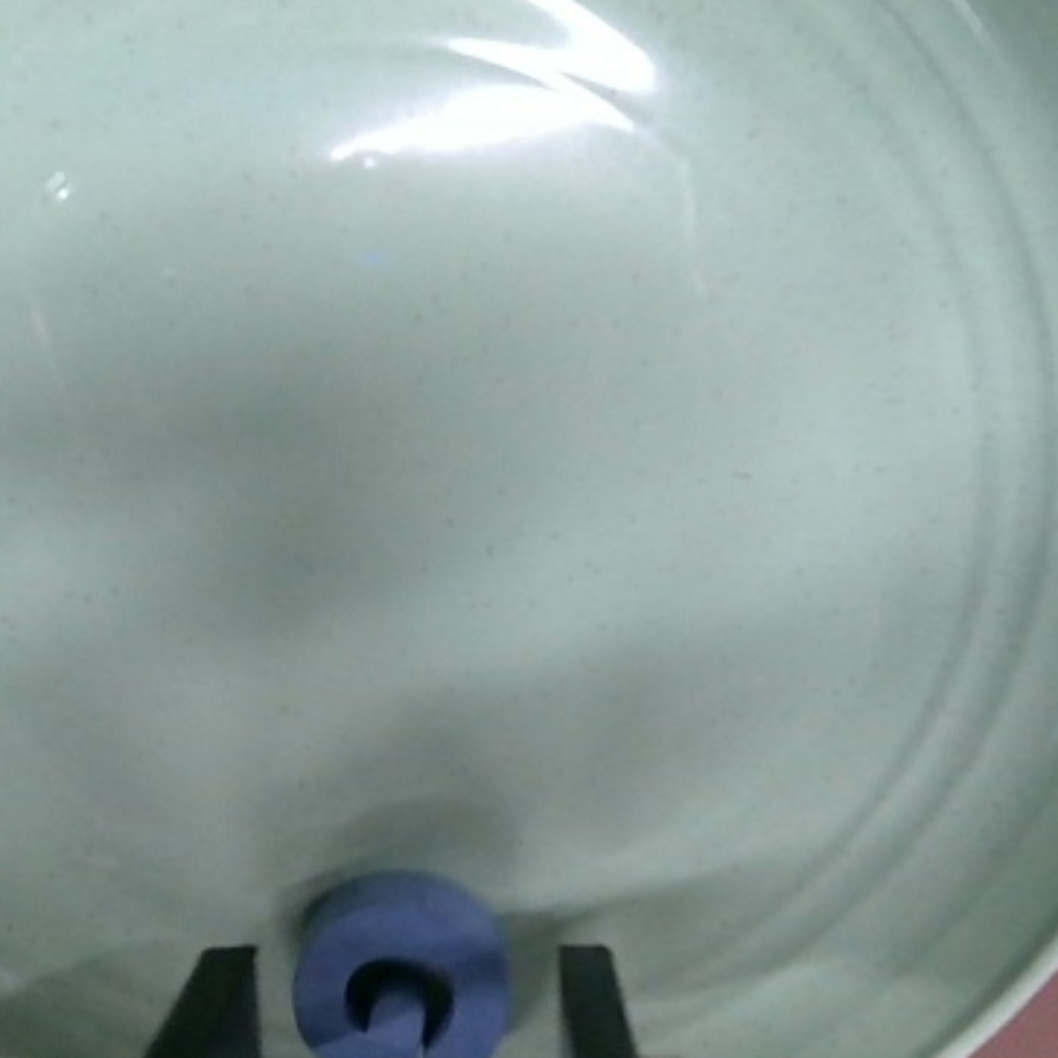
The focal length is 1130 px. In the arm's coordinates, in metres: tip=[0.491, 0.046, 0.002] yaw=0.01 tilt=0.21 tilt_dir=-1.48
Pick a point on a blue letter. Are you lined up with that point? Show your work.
Blue letter: pixel (394, 983)
Going straight down, the gripper lands at: (405, 1003)
Error right in the picture ≈ -0.001 m
Error up in the picture ≈ 0.006 m
Picture right, in the arm's axes = (cos(yaw), sin(yaw)) = (cos(0.01), sin(0.01)) = (1.000, 0.010)
Picture up, in the arm's axes = (-sin(yaw), cos(yaw)) = (-0.010, 1.000)
Move = error right × picture right + error up × picture up = -0.001 × (1.000, 0.010) + 0.006 × (-0.010, 1.000) = (-0.001, 0.006) m
New position = tip + move = (0.491, 0.046) + (-0.001, 0.006) = (0.490, 0.052) m
Length of the move = √((-0.001)² + 0.006²) = 0.006 m
Lined up (within 0.02 m)? 0.006 < 0.02, so yes
